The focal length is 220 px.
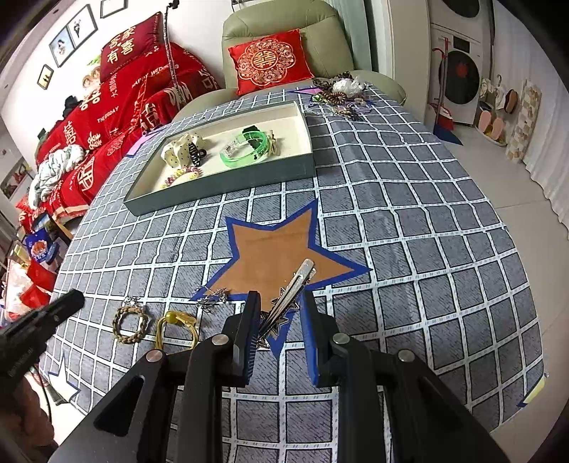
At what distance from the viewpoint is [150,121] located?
85.4 centimetres

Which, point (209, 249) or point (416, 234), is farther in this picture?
point (209, 249)

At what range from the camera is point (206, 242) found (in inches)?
9.27

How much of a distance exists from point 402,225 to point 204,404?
0.219m

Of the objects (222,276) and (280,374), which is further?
(222,276)

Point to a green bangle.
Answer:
(245, 146)

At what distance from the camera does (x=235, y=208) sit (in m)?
0.258

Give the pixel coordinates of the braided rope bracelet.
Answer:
[130, 323]

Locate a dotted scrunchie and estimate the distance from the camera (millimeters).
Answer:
(176, 150), 324 millimeters

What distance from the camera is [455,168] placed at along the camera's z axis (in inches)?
8.98

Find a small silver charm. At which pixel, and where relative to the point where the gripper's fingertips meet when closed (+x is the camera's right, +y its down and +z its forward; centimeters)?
(210, 299), offset (-6.5, 1.6, 6.4)

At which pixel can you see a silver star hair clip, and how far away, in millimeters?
(290,290), 125 millimeters

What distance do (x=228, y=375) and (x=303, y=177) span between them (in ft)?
0.787

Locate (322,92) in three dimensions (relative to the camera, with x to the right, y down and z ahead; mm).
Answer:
(97, -336, 399)

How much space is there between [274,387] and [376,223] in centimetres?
17.6

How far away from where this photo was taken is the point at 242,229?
235 mm

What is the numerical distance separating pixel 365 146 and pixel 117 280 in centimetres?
39.8

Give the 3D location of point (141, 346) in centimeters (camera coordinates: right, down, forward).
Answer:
(-14.4, 10.7, 17.7)

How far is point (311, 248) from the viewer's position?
0.204 m

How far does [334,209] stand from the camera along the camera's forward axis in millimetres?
225

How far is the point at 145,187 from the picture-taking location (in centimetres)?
32.7

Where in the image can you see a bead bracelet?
(179, 172)

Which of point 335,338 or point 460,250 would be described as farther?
point 460,250
